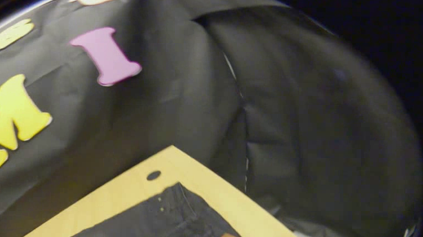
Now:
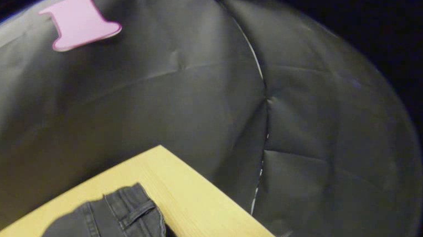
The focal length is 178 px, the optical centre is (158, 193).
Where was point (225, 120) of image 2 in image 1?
[214, 126]
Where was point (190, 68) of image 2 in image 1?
[187, 93]
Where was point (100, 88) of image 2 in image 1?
[132, 112]
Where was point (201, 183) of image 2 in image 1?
[196, 166]
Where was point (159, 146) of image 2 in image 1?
[172, 146]
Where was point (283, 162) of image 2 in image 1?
[262, 151]
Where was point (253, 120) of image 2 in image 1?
[235, 123]
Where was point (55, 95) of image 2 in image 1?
[104, 117]
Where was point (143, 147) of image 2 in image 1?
[160, 147]
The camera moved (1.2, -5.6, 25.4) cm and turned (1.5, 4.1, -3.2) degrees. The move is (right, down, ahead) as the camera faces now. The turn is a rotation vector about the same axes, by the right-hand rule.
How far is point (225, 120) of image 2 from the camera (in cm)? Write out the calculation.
Same point in image 1: (214, 126)
Lens distortion: too large to triangulate
Depth by eye ≈ 43.4 cm
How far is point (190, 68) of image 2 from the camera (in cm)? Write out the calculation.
Same point in image 1: (187, 93)
Lens distortion: too large to triangulate
Depth by eye ≈ 34.1 cm
